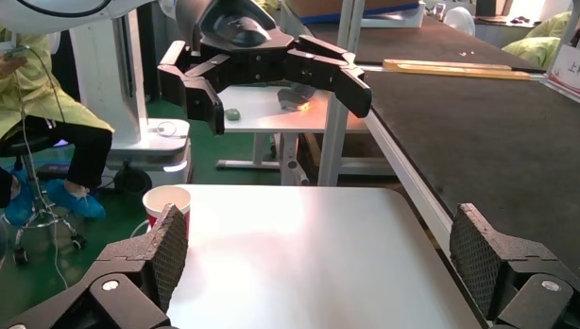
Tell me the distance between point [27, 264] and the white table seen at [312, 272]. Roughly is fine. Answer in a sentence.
Between point [27, 264] and the white table seen at [312, 272], the distance is 173 centimetres.
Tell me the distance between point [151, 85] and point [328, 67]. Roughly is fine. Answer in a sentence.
Between point [151, 85] and point [328, 67], the distance is 351 centimetres.
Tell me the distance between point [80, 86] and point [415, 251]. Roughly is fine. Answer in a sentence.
Between point [80, 86] and point [415, 251], the distance is 193 centimetres.
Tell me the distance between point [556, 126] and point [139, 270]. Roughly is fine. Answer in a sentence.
Between point [556, 126] and point [139, 270], the distance is 95 centimetres.
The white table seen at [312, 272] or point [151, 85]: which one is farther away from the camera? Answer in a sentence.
Between the white table seen at [312, 272] and point [151, 85], the greater distance from the camera belongs to point [151, 85].
